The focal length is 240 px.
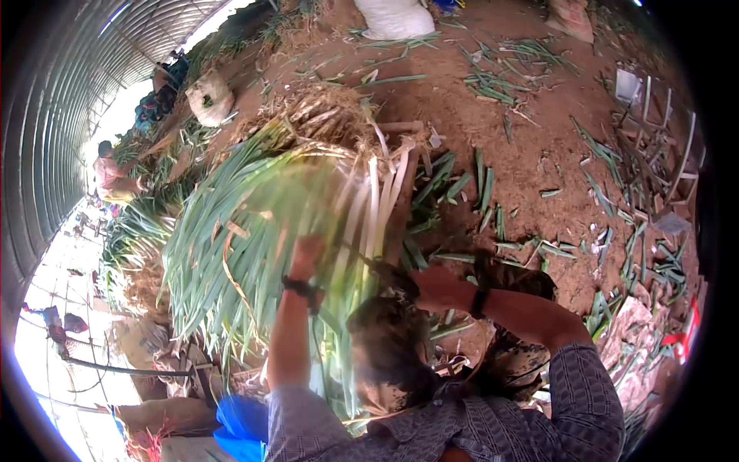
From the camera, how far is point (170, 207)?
147.2 cm

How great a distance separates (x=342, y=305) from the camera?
58.7 cm

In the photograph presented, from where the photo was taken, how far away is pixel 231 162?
658 millimetres

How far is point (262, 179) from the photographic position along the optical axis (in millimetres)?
647

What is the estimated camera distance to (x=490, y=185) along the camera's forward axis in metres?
0.87

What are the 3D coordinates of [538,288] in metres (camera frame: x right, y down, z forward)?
(0.343, 0.123, 0.326)

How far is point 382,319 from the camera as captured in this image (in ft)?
1.37

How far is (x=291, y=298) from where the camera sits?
429 mm

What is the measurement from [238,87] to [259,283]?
2557 mm

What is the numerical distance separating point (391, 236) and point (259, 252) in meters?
0.36

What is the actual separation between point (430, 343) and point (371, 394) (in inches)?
16.49

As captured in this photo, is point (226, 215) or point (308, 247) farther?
point (226, 215)

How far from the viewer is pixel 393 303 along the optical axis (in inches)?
16.85

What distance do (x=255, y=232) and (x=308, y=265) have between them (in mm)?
206

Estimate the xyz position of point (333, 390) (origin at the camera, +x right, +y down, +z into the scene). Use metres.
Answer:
(-0.080, 0.645, 0.735)

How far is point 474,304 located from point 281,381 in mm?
345

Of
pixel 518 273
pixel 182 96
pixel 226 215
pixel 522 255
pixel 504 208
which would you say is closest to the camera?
pixel 518 273

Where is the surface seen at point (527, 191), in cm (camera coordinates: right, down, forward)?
(72.9, -12.8, 79.1)

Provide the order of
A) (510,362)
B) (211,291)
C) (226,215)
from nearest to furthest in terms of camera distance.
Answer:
(510,362) < (211,291) < (226,215)

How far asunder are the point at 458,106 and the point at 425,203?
0.59 metres

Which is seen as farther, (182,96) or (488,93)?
(182,96)

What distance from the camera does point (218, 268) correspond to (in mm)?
562

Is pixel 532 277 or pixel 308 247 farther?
pixel 308 247
